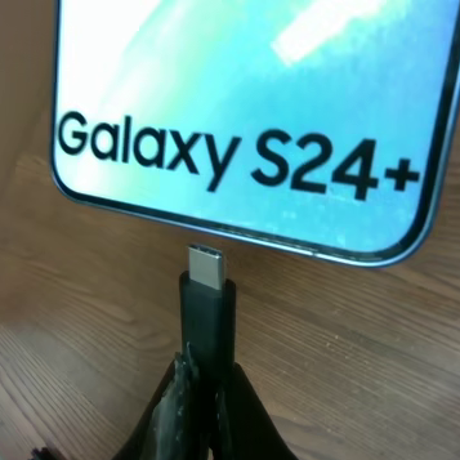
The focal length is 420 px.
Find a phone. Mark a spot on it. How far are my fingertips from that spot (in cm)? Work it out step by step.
Where the fingertips would meet: pixel (216, 384), depth ≈ 9.5 cm
Phone: pixel (254, 114), depth ≈ 7.0 cm
Forward = object depth - fingertip depth = 7.0 - 9.5 = -2.5 cm
Right of the fingertips ≈ 0.6 cm
Down from the fingertips ≈ -5.4 cm
Total distance = sqrt(forward^2 + right^2 + down^2) = sqrt((-2.5)^2 + 0.6^2 + (-5.4)^2) = 6.0 cm
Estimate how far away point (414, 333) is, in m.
0.353
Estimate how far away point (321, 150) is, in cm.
6.6
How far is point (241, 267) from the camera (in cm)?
46.7
